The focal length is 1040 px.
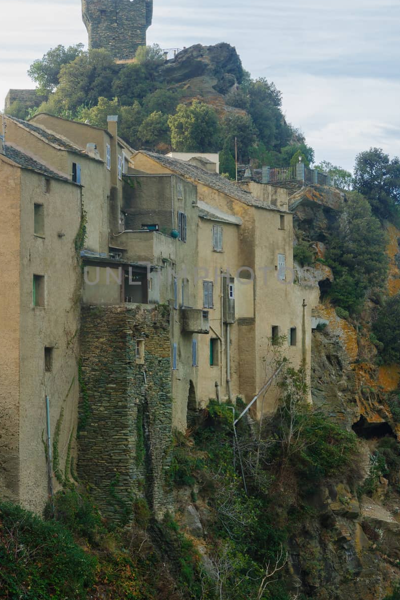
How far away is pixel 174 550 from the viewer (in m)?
33.6

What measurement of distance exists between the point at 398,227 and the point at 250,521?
3453cm

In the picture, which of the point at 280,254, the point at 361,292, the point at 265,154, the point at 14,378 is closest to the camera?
the point at 14,378

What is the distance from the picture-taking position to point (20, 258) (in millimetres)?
29279

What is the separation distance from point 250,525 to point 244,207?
46.4 ft

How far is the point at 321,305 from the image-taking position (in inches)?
2218

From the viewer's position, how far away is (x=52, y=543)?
90.7 feet

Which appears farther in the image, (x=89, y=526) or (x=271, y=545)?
(x=271, y=545)

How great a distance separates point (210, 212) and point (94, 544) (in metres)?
18.5

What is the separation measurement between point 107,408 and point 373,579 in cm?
1821

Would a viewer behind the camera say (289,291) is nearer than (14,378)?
No

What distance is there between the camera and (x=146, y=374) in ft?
111

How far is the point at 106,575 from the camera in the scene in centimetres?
2959

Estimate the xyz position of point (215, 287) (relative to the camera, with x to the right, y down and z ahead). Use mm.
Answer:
(643, -528, 43690)

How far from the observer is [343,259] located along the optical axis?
2314 inches

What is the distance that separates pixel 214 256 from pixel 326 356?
12.3 metres

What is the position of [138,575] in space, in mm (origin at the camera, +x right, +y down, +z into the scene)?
(-1836, 8239, 31297)

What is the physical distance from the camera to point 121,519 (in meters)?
32.3

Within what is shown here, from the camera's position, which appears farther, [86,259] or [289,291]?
[289,291]

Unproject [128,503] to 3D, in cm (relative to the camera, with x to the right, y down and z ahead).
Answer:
(-223, 632, 3245)

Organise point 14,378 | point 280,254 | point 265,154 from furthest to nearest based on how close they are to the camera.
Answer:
point 265,154, point 280,254, point 14,378

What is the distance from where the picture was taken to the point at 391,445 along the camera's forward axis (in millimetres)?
55841

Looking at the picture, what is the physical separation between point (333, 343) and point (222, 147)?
18.4m
